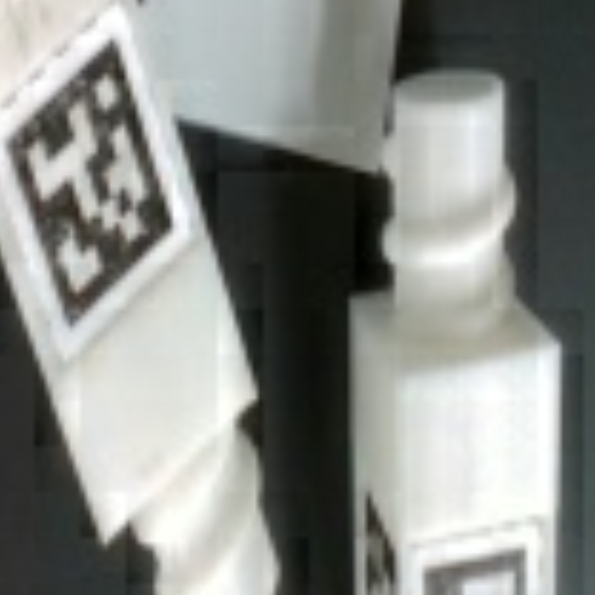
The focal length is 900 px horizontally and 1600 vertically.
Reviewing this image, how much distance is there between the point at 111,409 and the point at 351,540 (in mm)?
68

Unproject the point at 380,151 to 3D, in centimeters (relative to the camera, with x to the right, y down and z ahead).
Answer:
(1.7, -1.7, 18.7)

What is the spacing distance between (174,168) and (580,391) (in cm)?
10.4

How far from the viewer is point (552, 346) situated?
0.169 m

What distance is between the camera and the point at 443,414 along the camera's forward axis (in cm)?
16.6

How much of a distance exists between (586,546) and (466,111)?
0.077 meters

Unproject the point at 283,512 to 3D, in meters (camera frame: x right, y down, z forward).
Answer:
(-0.003, 0.026, 0.194)

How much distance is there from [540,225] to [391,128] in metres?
0.036

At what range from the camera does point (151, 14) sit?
172mm

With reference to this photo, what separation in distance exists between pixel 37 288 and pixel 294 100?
2.33 inches

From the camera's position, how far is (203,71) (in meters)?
0.176

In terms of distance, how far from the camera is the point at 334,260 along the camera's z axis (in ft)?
0.618

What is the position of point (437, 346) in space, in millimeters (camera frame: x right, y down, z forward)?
(26, 5, 168)

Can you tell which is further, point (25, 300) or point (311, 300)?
point (311, 300)

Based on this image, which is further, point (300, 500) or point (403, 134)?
point (300, 500)

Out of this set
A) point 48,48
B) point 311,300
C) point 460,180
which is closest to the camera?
point 48,48

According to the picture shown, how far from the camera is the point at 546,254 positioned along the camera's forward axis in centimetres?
20.0

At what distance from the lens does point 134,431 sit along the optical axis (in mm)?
151

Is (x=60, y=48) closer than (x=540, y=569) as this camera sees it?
Yes

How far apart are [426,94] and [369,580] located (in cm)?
5.8

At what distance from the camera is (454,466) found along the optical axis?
168 mm

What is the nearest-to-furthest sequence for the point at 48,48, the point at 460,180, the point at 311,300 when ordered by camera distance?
1. the point at 48,48
2. the point at 460,180
3. the point at 311,300

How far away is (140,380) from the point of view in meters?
0.151
